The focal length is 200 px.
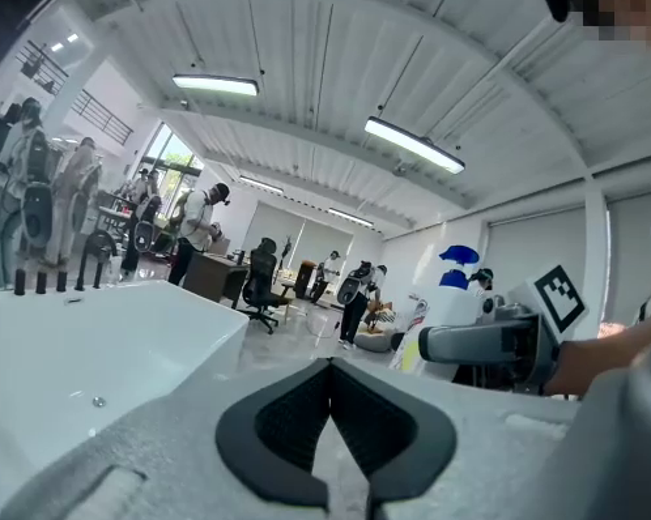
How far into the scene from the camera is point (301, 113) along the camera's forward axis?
90.46 inches

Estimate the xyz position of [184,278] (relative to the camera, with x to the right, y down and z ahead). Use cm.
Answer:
(-154.7, 20.4, 192.5)

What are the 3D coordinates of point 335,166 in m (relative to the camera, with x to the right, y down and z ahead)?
(0.174, -1.736, 3.468)

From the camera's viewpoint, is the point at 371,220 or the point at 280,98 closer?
the point at 280,98

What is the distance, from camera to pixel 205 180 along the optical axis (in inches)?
201.63

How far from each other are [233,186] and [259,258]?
390.6 centimetres

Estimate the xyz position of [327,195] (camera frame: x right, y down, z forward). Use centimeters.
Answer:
(4.0, -150.1, 445.7)

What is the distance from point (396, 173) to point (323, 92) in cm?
135.0

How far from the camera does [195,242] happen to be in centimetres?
206.2

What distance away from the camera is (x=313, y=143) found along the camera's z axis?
2579 mm

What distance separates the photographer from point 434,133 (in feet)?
6.19

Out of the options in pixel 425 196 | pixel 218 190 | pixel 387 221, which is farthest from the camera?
pixel 387 221

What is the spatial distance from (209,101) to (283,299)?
3278 millimetres

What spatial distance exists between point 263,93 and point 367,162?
170.2cm

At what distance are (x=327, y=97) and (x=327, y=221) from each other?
341.7 centimetres

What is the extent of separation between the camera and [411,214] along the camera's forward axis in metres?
4.33

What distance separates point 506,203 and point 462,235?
95.7cm

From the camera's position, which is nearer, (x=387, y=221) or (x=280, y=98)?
(x=280, y=98)

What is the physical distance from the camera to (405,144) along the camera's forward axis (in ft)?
6.02

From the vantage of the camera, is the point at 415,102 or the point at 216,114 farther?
the point at 216,114

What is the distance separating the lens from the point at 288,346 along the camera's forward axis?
2294 mm

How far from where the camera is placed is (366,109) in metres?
1.93

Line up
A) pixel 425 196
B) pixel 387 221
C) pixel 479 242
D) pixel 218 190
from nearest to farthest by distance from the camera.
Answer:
pixel 218 190 < pixel 479 242 < pixel 425 196 < pixel 387 221
